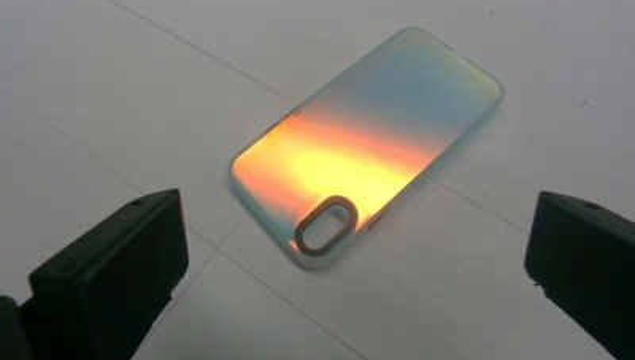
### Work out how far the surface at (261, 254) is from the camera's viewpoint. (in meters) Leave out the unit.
0.174

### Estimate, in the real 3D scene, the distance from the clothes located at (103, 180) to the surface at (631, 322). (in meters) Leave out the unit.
Not in this picture

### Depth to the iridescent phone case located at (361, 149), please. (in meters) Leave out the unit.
0.191

